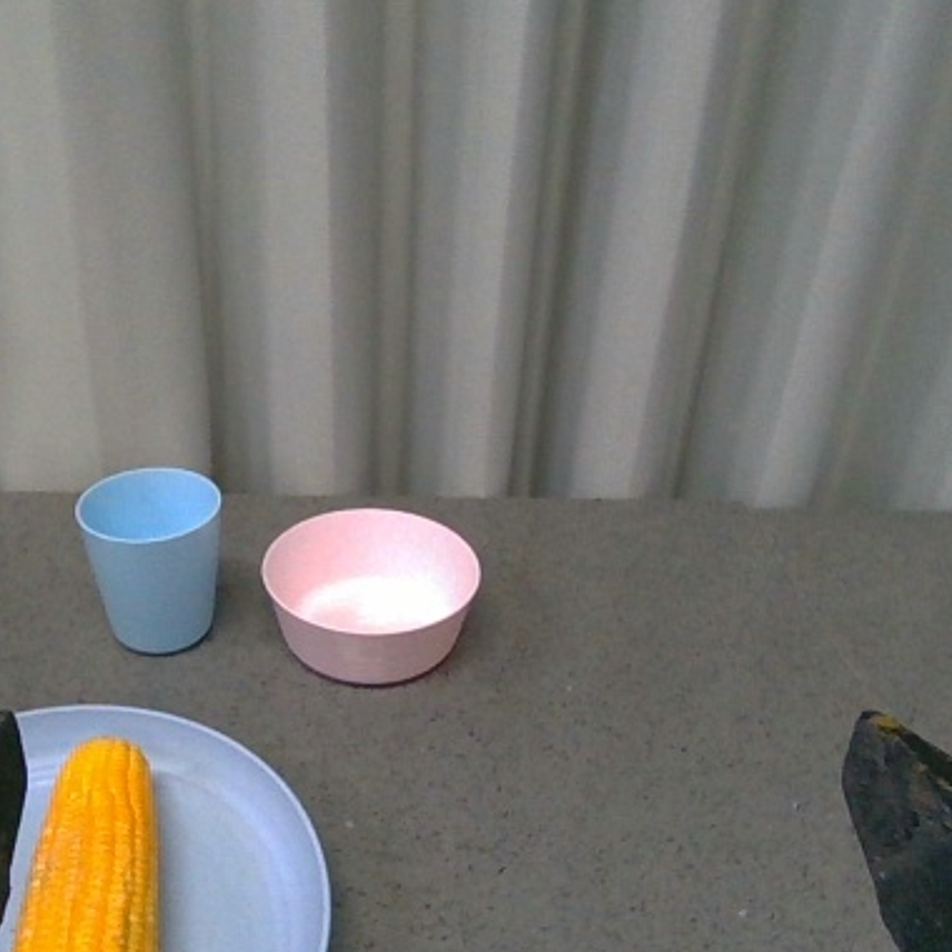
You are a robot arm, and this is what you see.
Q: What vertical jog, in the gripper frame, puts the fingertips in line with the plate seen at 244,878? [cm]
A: down by 26.8 centimetres
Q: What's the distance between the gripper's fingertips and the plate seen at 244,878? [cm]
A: roughly 34.0 centimetres
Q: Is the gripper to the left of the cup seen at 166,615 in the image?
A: no
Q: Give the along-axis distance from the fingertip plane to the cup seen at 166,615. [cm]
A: roughly 36.1 centimetres
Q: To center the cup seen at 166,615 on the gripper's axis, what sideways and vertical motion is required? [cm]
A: left by 9.8 centimetres and down by 24.7 centimetres
